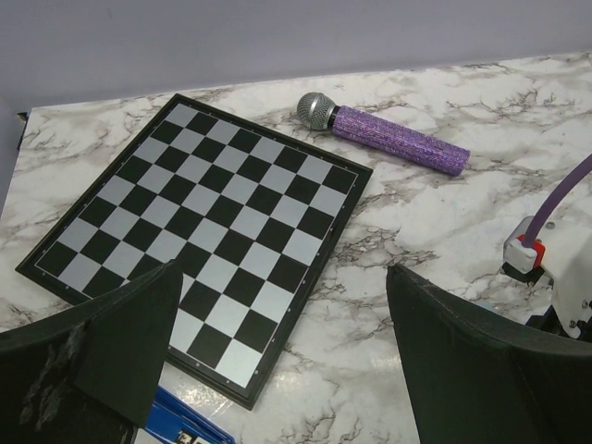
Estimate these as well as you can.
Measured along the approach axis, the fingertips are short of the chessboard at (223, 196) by 24.1 cm.
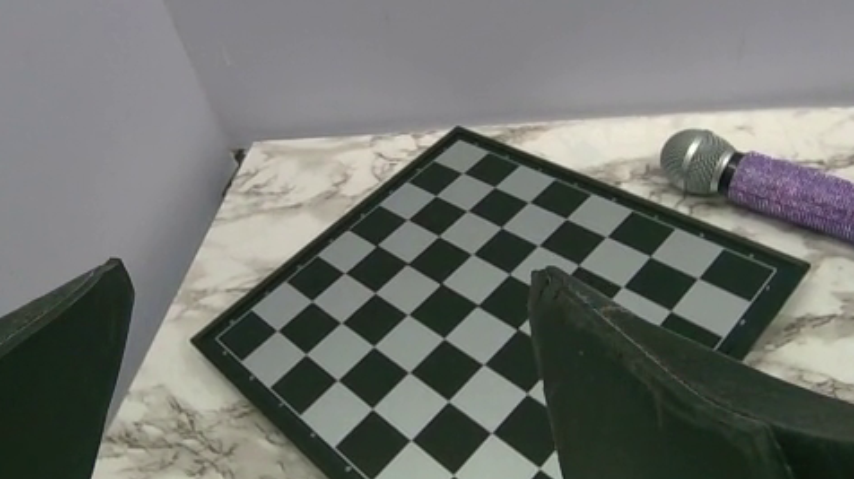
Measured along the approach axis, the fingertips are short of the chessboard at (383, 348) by 15.2 cm.
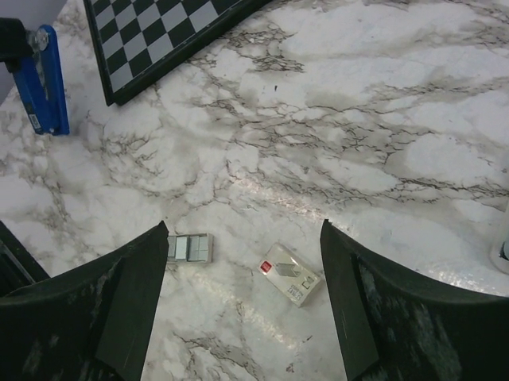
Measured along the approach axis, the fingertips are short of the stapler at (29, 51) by 31.4 cm.
